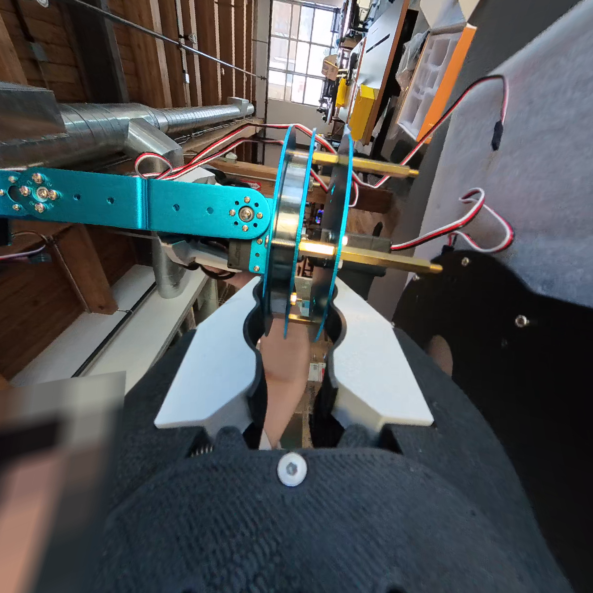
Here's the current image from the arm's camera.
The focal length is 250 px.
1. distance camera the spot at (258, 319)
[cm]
10.7 cm.
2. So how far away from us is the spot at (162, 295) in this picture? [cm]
322.2 cm.
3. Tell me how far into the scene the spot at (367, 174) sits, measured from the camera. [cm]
330.0 cm.
